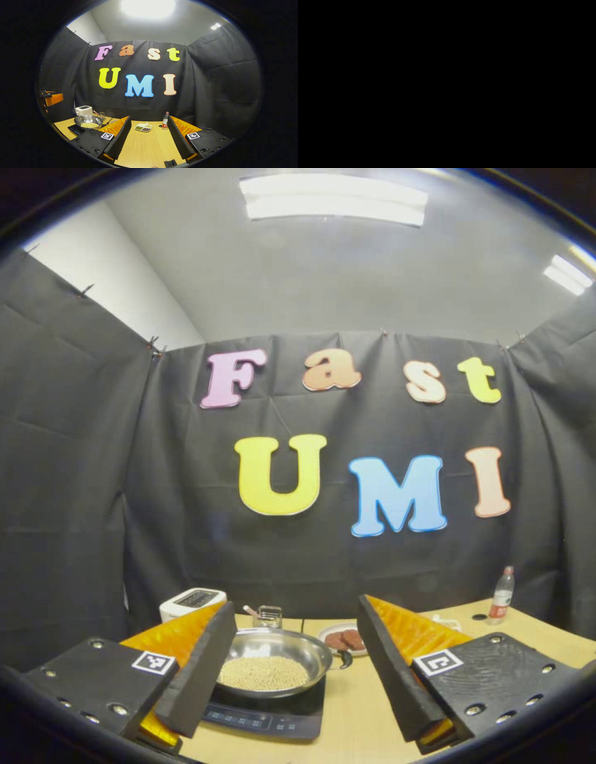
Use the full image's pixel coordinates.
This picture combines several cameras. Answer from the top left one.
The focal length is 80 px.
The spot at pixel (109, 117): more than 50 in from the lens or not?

No.

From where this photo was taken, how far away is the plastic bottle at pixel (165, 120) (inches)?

24.2

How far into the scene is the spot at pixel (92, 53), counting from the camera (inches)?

34.5

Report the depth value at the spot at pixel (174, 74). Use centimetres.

96.2

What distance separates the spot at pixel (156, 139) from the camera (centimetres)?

44.4

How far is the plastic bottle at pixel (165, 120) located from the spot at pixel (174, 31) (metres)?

2.733

